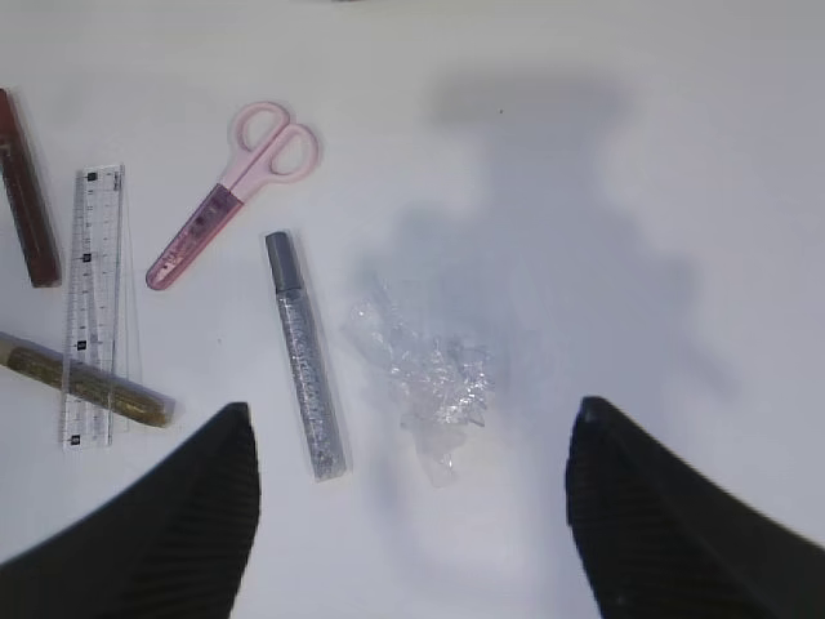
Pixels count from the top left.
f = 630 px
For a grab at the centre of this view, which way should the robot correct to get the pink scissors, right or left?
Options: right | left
left
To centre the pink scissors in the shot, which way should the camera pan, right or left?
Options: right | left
left
